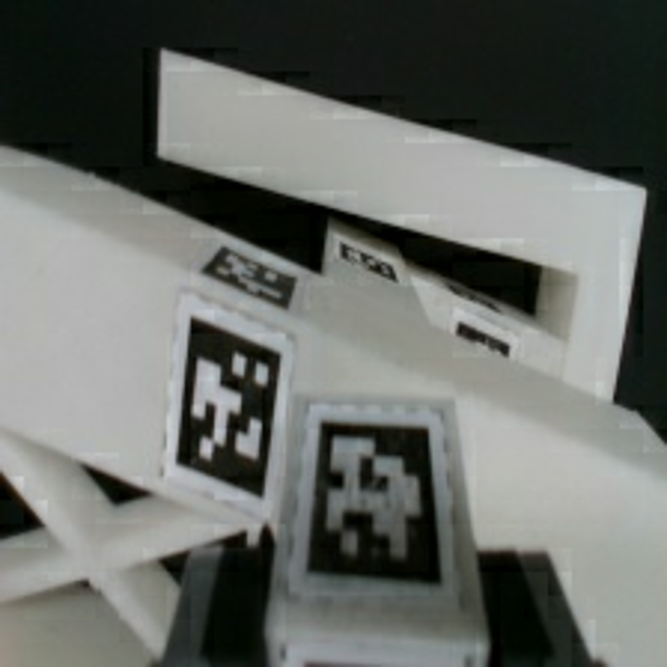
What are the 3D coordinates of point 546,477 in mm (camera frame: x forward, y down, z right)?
(112, 20, 49)

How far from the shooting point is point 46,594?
13.2 cm

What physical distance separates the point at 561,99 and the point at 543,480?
0.11 meters

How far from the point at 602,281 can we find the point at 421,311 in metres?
0.08

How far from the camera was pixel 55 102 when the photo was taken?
0.626 ft

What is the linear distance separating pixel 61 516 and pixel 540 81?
0.18 metres

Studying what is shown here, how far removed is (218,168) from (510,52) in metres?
0.12

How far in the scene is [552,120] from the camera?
0.19m

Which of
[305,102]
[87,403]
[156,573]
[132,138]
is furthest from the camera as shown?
[132,138]

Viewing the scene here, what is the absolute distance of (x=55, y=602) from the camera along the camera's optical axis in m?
0.13

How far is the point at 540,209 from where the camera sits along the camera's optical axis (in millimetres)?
165

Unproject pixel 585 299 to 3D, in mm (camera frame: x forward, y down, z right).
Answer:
(169, -6, 89)

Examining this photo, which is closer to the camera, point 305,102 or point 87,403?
point 87,403

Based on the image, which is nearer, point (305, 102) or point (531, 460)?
point (531, 460)

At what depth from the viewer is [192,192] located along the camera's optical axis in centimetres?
19.6

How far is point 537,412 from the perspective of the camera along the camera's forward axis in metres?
0.12

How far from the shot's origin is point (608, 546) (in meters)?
0.11

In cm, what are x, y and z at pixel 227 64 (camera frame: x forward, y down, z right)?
(18.9, -6.0, -4.4)

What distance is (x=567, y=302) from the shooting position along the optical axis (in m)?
0.17

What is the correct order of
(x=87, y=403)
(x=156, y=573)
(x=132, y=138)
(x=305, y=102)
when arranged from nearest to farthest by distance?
(x=87, y=403) → (x=156, y=573) → (x=305, y=102) → (x=132, y=138)

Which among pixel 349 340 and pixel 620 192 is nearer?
pixel 349 340

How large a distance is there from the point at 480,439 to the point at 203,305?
66 mm

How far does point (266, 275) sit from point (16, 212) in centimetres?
5.4
